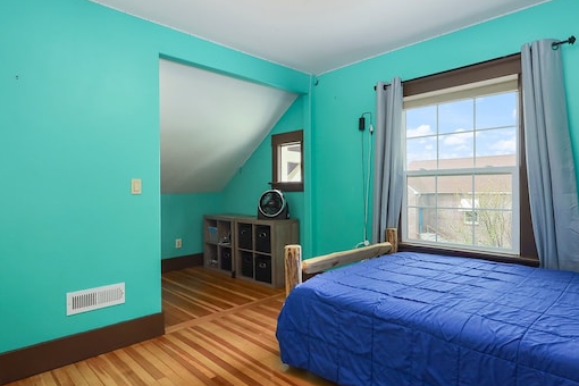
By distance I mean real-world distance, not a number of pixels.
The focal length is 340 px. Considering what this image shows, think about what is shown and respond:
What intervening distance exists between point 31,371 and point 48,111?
1.60m

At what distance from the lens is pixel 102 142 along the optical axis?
8.06ft

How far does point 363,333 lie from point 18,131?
7.67 ft

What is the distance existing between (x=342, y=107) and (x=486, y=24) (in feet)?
4.82

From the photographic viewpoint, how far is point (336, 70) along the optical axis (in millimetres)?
3607

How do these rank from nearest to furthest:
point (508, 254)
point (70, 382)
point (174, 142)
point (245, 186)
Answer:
point (70, 382) < point (508, 254) < point (174, 142) < point (245, 186)

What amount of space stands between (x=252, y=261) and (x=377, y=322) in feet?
8.45

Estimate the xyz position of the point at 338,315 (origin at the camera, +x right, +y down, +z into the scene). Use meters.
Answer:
(0.27, 0.65, 1.78)

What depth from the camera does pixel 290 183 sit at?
4.07 meters

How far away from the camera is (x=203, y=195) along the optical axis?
4955mm

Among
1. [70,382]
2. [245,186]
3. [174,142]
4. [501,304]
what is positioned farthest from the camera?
[245,186]

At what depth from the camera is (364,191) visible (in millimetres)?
3299

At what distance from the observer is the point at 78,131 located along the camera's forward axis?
93.2 inches

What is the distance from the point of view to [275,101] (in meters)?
3.93

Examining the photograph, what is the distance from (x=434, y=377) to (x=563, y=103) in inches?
78.1

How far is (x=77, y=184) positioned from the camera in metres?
2.37

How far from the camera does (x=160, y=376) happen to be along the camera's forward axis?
6.77ft

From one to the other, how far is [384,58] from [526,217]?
73.9 inches

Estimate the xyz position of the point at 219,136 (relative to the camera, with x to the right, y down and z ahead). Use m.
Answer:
(-0.80, -0.66, 4.00)

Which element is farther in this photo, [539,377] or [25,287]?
[25,287]

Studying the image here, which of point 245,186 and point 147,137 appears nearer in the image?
point 147,137

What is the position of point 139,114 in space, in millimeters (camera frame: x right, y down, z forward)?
(-1116, -591, 2614)

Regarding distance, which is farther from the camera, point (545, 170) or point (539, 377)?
point (545, 170)
